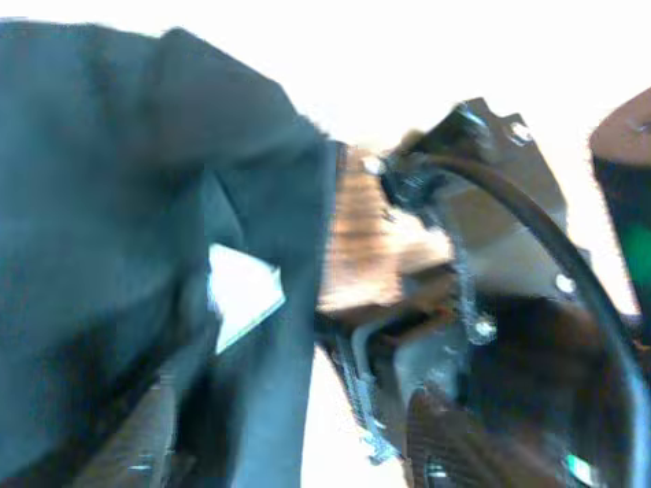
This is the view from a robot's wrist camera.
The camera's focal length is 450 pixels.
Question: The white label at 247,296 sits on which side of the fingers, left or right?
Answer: left

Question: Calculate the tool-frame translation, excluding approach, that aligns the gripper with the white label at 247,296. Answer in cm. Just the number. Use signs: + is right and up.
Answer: (-2.4, -5.7)

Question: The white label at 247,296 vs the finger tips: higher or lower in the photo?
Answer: higher

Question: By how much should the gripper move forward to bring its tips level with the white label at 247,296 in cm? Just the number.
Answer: 12.8

